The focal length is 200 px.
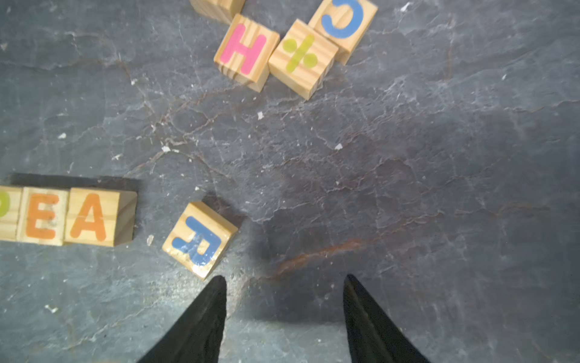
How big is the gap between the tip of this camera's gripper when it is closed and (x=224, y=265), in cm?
4.9

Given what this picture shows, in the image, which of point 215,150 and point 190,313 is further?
point 215,150

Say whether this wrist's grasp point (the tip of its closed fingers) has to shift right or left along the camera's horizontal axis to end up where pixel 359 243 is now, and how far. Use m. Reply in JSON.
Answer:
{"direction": "right", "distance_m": 0.045}

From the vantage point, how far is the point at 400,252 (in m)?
0.123

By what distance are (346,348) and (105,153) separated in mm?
191

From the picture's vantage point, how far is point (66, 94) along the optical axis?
0.138 meters

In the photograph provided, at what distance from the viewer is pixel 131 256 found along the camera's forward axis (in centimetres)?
12.9

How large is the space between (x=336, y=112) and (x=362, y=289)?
0.093m

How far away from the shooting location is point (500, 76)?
0.127m

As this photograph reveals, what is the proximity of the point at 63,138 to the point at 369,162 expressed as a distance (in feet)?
0.664

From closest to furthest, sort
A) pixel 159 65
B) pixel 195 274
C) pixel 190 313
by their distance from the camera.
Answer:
pixel 190 313
pixel 195 274
pixel 159 65

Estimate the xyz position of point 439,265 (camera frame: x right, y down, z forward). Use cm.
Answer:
(9.3, 5.0, 12.1)

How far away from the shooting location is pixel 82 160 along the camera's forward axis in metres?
0.134

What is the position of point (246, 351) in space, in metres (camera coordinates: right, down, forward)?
(-0.024, 0.099, 0.123)

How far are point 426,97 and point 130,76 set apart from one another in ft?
0.638

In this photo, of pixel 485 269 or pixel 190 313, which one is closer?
pixel 190 313

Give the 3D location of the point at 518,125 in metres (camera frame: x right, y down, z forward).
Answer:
(0.144, -0.028, 0.124)

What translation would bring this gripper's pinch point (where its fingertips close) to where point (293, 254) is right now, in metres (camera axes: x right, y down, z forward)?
(0.005, -0.005, 0.030)

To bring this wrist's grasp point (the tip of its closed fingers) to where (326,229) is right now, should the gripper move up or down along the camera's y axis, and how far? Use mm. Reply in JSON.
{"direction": "up", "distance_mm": 20}

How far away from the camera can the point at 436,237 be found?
12.2 cm

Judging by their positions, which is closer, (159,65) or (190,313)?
(190,313)

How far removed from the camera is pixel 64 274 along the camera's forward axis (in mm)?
131

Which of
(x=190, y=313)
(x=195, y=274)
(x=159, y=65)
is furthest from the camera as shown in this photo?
(x=159, y=65)

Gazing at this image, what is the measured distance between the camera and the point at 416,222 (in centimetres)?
12.3

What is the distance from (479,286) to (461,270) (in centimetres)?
1.3

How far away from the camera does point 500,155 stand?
0.124 m

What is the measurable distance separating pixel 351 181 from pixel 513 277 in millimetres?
107
